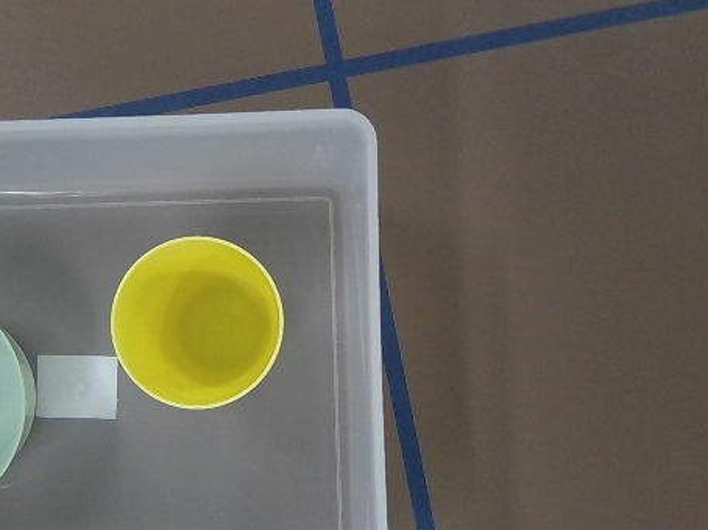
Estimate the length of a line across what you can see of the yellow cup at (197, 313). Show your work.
True size: about 7.7 cm
Endpoints: (197, 237), (197, 407)
Apparent size = 407 - 237 = 170 px
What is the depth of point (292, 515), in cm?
39.6
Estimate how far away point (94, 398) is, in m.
0.401
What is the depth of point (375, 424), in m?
0.302
